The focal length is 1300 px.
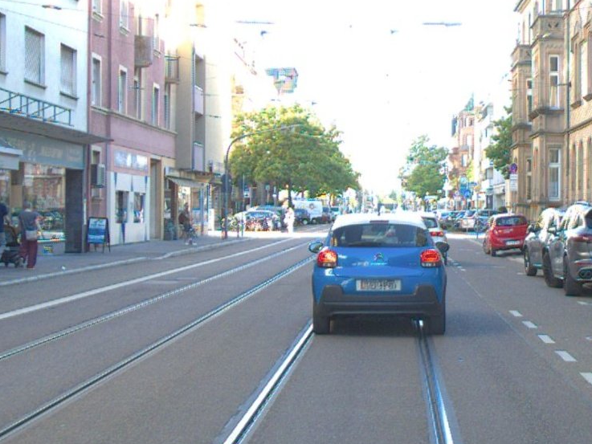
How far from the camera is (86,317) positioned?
19.1 meters

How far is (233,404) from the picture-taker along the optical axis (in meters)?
10.4

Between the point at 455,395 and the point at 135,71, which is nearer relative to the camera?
the point at 455,395

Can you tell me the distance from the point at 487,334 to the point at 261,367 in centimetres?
426

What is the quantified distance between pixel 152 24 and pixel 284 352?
45.2 metres

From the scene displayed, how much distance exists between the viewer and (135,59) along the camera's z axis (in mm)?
54872

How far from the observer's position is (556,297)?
22946 millimetres

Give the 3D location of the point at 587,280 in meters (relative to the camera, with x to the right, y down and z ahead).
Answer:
(5.50, 1.06, 24.07)

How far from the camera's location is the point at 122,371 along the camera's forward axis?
12.6 m

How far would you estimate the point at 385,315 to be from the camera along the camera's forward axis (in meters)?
15.7

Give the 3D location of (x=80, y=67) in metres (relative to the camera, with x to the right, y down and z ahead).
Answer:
(-7.32, -5.03, 45.30)

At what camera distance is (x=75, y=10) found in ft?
146

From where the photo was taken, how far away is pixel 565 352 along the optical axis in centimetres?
1413

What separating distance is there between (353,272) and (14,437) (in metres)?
7.11

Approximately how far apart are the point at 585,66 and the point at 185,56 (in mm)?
23167

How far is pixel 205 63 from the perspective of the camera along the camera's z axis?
6930 cm

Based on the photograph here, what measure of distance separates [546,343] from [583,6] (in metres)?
35.5

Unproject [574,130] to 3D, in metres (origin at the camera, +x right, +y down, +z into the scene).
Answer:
(11.08, -3.47, 50.84)

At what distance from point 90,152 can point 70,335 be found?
30.5m
